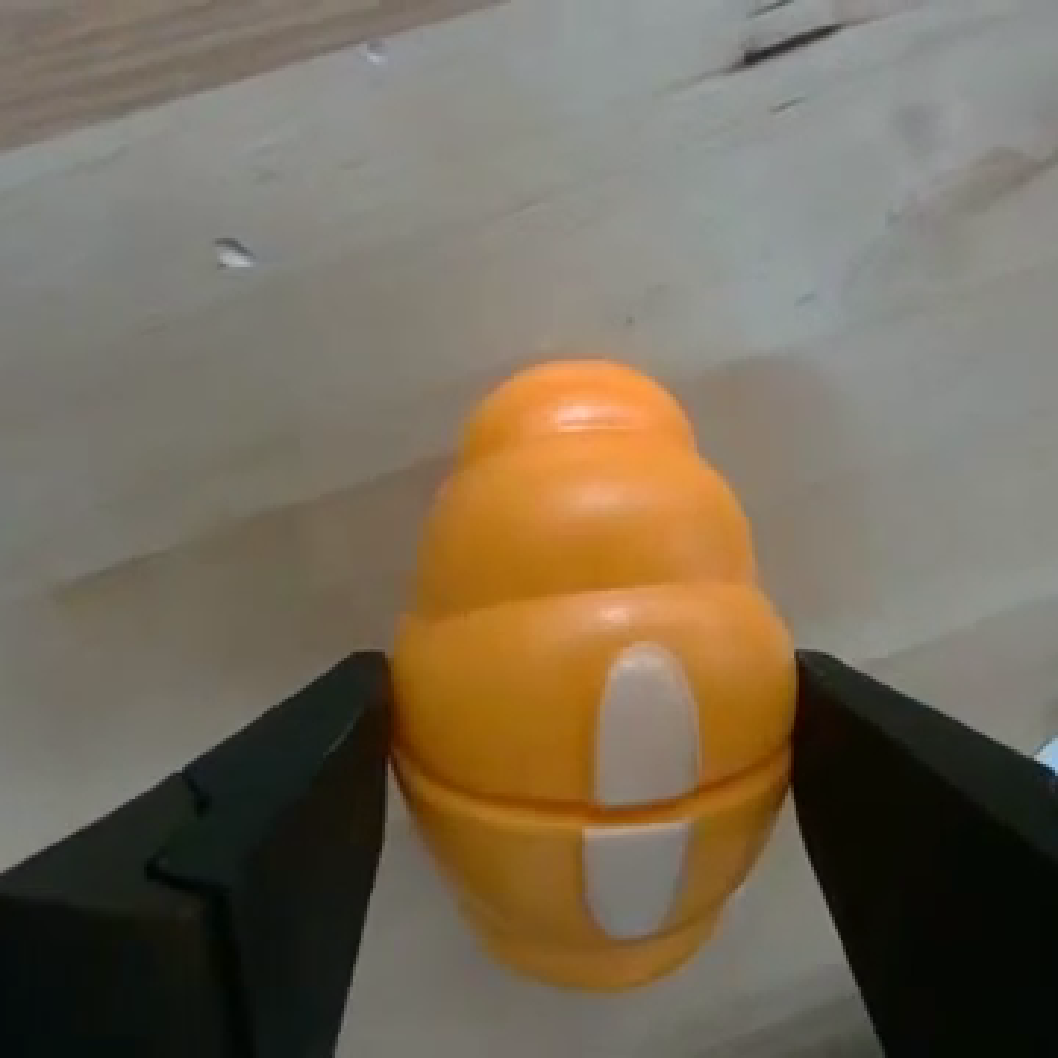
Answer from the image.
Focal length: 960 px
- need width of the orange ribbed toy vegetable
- The width across the orange ribbed toy vegetable works out to 0.041m.
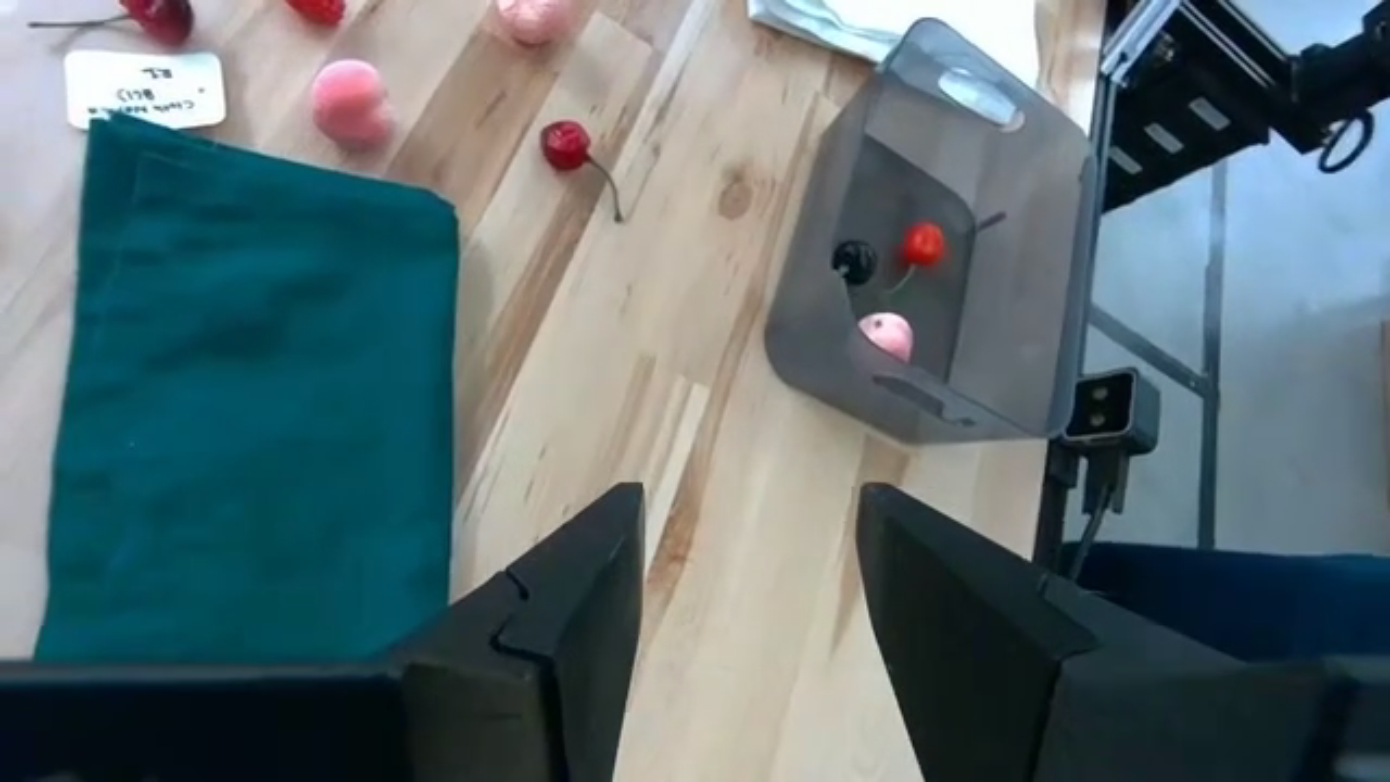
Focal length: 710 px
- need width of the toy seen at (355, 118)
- The width across the toy seen at (355, 118) works out to 0.031m.
